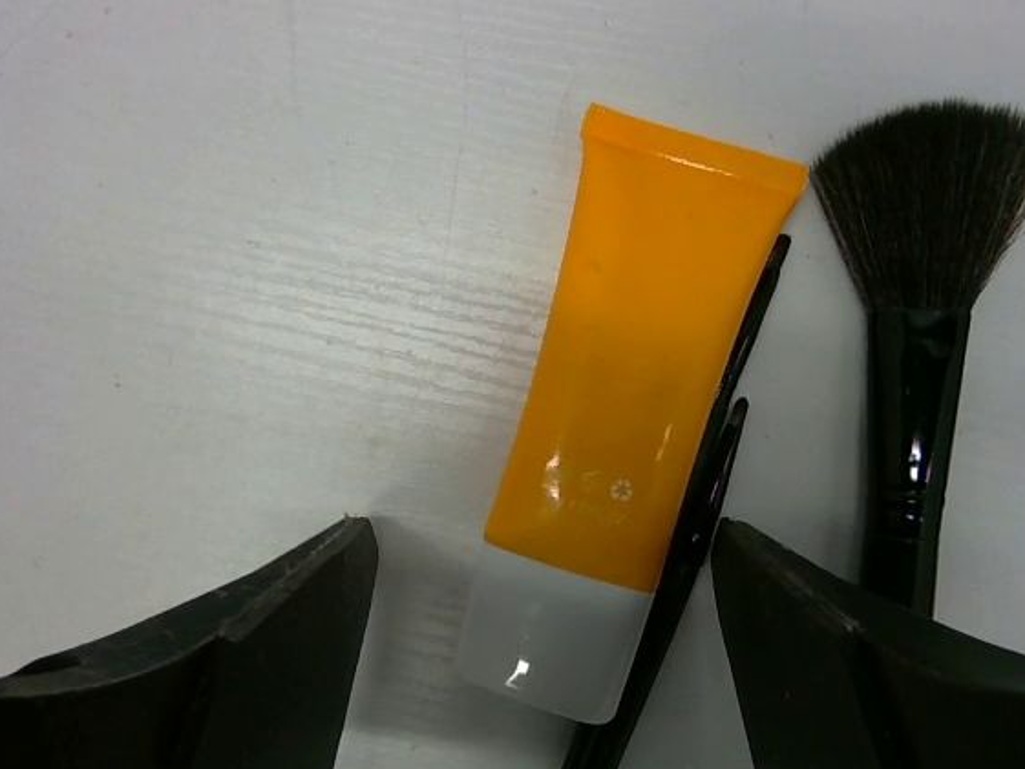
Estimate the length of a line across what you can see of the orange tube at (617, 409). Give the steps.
Real span ≈ 11.5 cm
Opposite edges: (530, 704), (699, 137)
Apparent span = √((699 - 530)² + (704 - 137)²) = 592 px
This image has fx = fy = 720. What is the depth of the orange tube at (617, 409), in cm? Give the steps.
Distance from the camera = focal length · real span / apparent span = 720 · 11.5 / 592 = 14.0 cm
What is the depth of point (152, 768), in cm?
6.8
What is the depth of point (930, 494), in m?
0.141
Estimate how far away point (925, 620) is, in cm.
9.1
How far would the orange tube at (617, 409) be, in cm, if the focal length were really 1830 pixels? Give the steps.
Distance from the camera = focal length · real span / apparent span = 1830 · 11.5 / 592 = 35.5 cm
